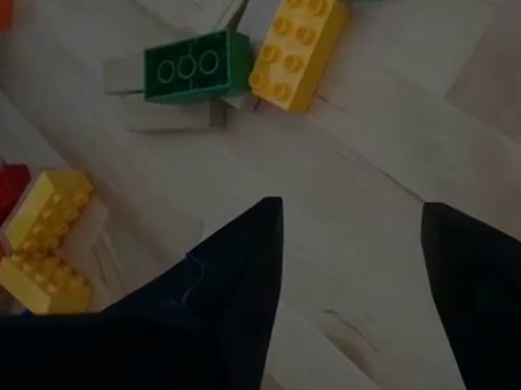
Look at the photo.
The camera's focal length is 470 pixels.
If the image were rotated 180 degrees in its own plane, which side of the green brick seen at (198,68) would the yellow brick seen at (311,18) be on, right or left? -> left
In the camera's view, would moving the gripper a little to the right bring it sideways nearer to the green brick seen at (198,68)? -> no
